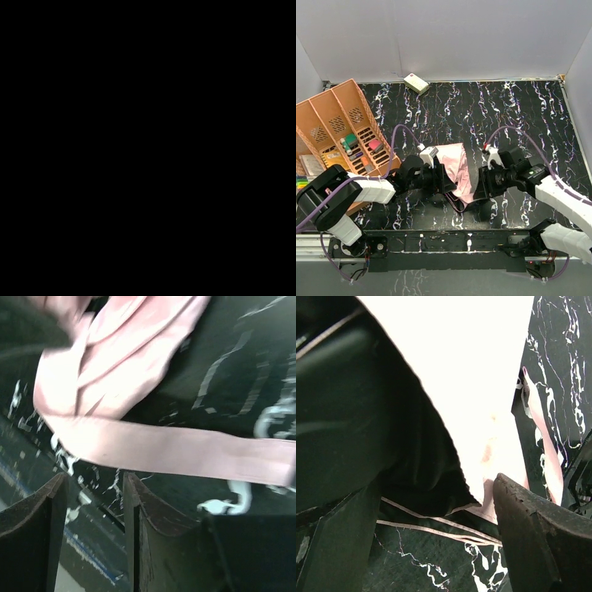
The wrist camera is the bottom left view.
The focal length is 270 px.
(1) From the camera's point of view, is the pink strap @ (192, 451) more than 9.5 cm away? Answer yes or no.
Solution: Yes.
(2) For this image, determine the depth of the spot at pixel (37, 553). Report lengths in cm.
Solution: ~8 cm.
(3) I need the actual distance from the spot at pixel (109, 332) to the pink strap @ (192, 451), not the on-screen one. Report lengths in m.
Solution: ~0.09 m.
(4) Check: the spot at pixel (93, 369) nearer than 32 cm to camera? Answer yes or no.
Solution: Yes.
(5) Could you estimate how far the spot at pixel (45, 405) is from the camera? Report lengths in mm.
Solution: ~164 mm.
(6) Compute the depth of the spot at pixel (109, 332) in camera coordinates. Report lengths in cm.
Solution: ~16 cm.
